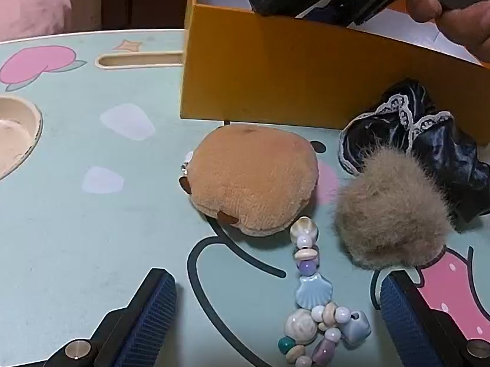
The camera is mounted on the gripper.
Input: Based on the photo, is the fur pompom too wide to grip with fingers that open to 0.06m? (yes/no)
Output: no
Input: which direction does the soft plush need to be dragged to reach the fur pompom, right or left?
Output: right
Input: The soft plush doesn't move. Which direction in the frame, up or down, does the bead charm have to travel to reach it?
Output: up
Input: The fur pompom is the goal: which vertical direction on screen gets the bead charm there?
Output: up
